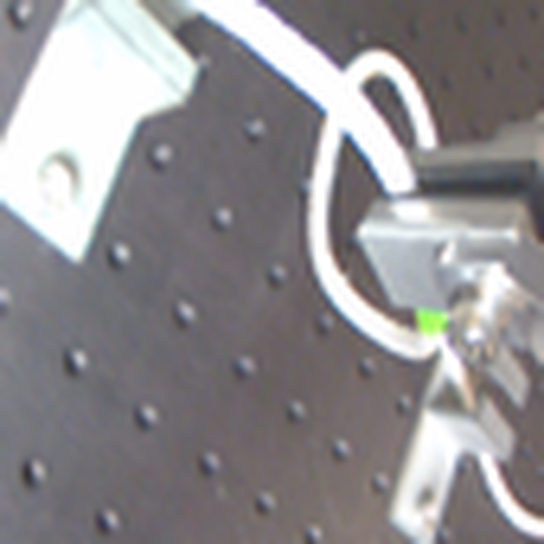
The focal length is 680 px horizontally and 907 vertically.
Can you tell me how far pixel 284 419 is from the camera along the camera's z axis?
219 millimetres

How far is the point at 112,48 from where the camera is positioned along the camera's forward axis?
155 millimetres

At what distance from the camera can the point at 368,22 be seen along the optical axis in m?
0.24

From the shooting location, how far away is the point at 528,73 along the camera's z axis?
1.031 feet

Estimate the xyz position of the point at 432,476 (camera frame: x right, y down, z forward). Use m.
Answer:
(0.065, 0.063, 0.267)

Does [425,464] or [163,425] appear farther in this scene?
[425,464]

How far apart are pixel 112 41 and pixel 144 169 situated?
38 millimetres

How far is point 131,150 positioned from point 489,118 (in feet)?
0.58

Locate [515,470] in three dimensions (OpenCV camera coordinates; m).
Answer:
(0.117, 0.072, 0.311)

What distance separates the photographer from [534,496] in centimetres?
32.3

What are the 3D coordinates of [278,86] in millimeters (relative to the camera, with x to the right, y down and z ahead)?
(2, -45, 215)

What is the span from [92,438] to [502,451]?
164 mm

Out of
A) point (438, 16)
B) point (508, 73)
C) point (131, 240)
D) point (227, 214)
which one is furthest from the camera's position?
point (508, 73)

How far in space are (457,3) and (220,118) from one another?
13.2 cm

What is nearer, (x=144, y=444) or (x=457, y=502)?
(x=144, y=444)

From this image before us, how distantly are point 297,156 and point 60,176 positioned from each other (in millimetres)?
85

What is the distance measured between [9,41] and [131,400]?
0.08m

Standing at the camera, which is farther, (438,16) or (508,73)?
(508,73)

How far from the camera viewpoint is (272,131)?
8.40 inches

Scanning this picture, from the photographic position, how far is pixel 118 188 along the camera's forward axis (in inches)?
7.08

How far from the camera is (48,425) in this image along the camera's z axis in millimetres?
168

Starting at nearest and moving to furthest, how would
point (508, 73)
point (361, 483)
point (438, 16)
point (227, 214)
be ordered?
point (227, 214), point (361, 483), point (438, 16), point (508, 73)

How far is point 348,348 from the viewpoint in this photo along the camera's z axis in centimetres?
23.7
